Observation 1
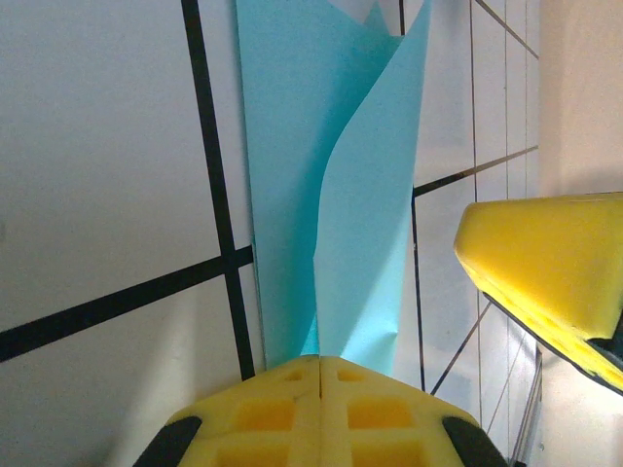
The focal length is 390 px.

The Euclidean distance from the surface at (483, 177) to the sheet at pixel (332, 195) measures 190 mm.
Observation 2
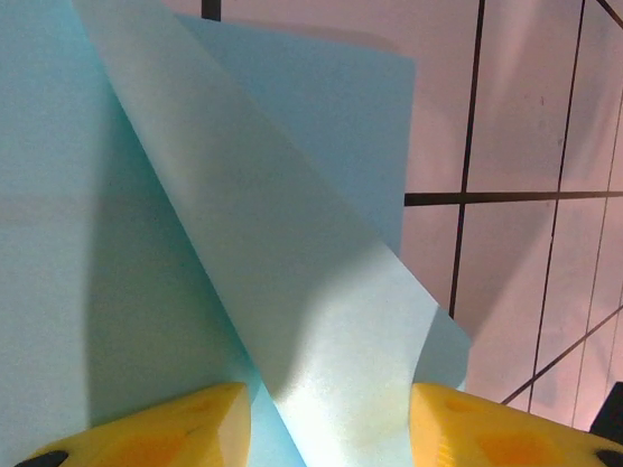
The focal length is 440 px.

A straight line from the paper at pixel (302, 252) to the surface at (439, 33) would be 88 mm long.
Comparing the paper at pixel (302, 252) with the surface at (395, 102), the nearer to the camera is the paper at pixel (302, 252).
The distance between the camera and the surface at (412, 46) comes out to 122 mm.
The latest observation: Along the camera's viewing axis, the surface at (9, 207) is 63 mm out.
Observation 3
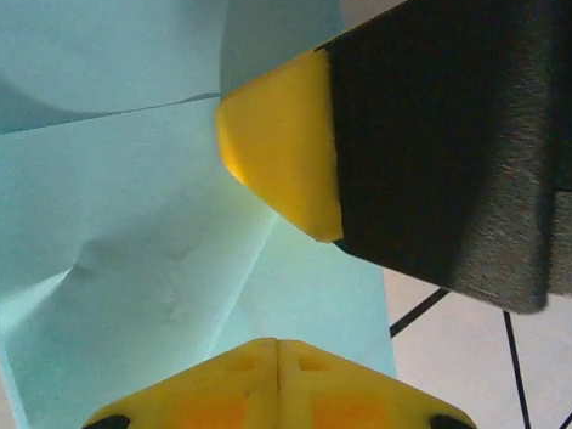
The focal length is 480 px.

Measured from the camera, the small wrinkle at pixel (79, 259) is 94 mm away.
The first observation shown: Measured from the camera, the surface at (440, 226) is 189 mm away.
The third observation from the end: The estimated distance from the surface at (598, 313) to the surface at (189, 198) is 92 mm.
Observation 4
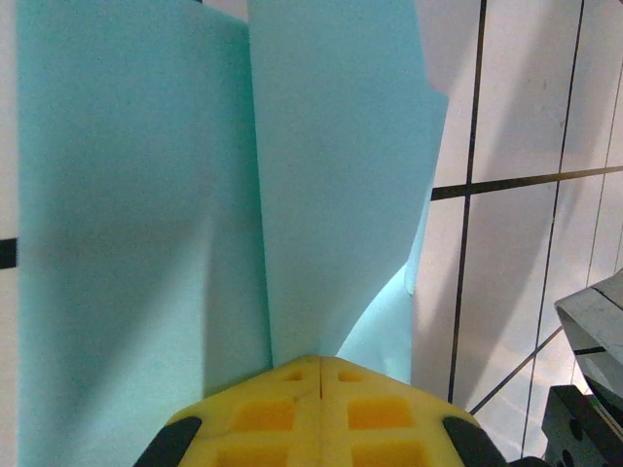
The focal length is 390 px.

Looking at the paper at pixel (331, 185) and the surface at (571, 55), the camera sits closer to the paper at pixel (331, 185).
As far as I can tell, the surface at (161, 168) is 62 mm from the camera.
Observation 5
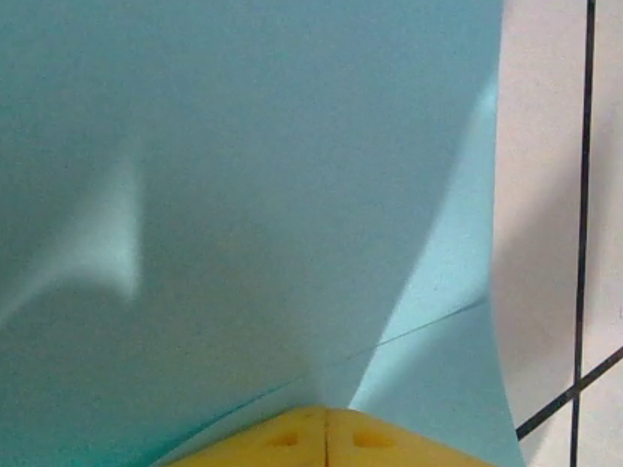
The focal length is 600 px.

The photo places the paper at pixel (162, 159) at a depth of 71 mm.
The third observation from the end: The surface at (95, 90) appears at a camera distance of 93 mm.
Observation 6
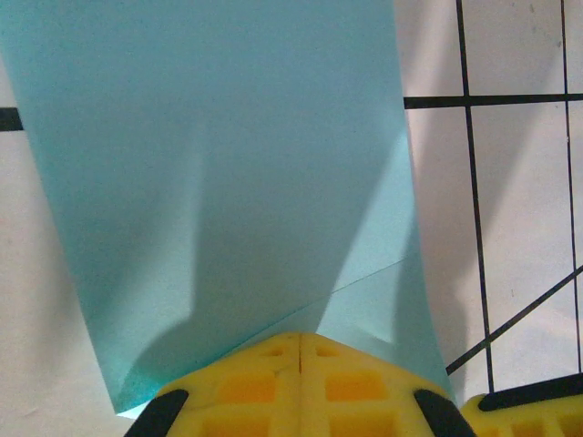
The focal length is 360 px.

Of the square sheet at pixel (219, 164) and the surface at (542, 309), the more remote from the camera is the surface at (542, 309).
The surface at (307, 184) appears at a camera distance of 97 mm.
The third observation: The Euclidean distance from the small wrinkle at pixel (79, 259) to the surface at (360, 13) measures 96 mm.
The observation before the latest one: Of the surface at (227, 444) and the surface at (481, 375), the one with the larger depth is the surface at (481, 375).
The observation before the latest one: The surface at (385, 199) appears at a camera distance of 98 mm.
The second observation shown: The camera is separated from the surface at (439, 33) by 130 mm.
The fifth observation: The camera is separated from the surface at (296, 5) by 80 mm.
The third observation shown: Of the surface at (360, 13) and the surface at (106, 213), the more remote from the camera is the surface at (360, 13).
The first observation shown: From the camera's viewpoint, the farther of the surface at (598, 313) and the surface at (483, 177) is the surface at (483, 177).
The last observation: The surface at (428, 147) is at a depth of 126 mm.
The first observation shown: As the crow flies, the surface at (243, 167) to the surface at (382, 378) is 53 mm.
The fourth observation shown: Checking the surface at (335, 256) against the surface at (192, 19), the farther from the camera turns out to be the surface at (335, 256).
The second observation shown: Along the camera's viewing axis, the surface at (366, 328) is 89 mm out.
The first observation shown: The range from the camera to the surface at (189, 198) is 74 mm.
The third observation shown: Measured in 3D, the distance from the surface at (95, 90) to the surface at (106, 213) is 25 mm.
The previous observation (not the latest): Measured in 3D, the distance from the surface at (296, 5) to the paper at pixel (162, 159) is 29 mm.
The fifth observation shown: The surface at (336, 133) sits 89 mm from the camera.
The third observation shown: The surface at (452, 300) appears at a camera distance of 167 mm.
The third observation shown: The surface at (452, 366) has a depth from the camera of 170 mm.
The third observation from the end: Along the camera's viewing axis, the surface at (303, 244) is 86 mm out.
